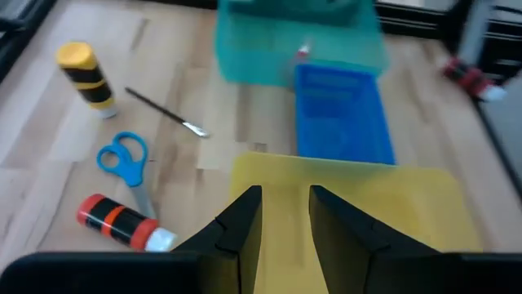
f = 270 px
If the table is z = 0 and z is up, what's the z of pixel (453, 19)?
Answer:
Its height is 4.5 cm.
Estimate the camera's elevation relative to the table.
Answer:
The camera is at 30.8 cm.
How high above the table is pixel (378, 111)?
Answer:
It's 5.4 cm up.
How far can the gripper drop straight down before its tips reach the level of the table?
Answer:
The drop is 20.6 cm.
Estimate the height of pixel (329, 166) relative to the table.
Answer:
Its height is 5.4 cm.
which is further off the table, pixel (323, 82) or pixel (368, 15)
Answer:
Pixel (368, 15) is higher.
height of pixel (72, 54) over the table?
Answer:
Its height is 9.6 cm.
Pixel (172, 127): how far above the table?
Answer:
Its height is 0.0 cm.
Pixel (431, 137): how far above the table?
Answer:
Its height is 0.0 cm.
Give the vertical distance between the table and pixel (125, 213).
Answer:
It's 2.9 cm up.
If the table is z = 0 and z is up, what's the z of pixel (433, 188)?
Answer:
It's 3.9 cm up.
